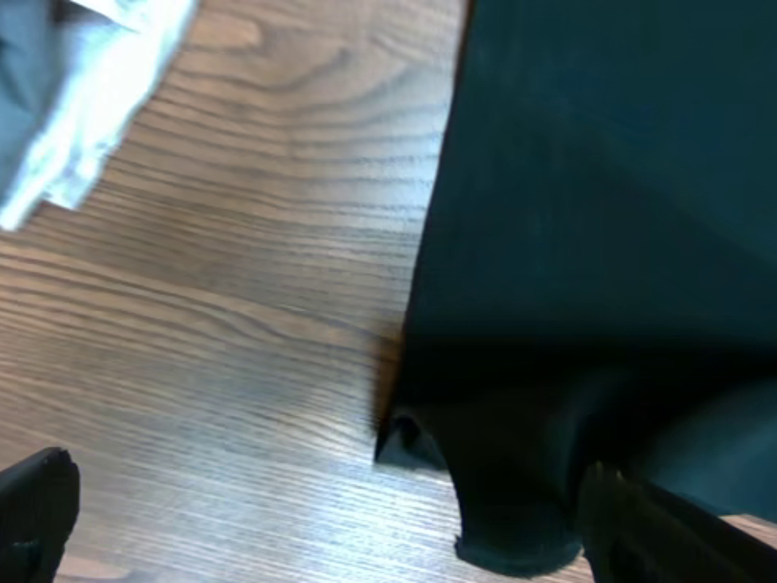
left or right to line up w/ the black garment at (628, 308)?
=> right
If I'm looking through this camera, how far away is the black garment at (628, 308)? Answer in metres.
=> ~0.252 metres
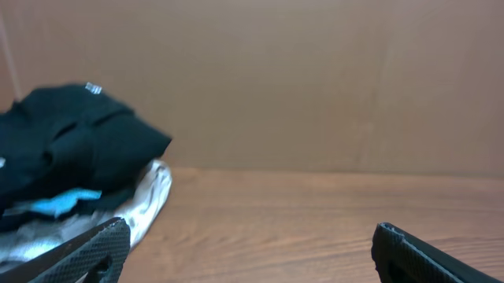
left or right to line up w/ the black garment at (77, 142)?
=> left
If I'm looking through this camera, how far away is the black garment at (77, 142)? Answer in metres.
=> ~0.312 metres
